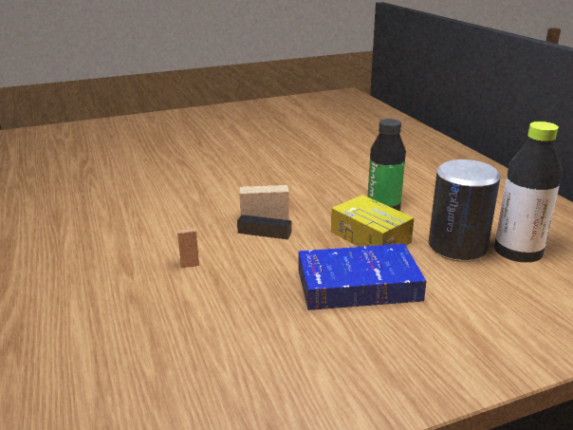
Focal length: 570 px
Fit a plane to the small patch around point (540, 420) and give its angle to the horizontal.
approx. 90°

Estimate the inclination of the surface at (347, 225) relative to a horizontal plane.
approx. 90°

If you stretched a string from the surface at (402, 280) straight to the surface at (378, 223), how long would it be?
approx. 11.3 centimeters

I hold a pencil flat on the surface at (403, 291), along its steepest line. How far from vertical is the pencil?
approx. 0°

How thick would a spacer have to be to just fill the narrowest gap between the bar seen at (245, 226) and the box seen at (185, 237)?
approx. 8.5 centimeters

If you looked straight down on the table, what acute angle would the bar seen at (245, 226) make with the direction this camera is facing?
approx. 75°

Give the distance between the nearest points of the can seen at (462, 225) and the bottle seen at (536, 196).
approx. 1.0 centimeters

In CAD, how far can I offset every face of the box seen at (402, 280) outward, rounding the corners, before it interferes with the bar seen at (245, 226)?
approx. 7.6 centimeters

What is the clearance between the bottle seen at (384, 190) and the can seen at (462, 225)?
approx. 7.7 centimeters

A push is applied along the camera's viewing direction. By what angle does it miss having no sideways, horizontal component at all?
approx. 62°

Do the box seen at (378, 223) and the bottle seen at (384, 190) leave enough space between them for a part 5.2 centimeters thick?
no

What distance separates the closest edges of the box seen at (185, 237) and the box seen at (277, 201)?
approx. 10.7 centimeters

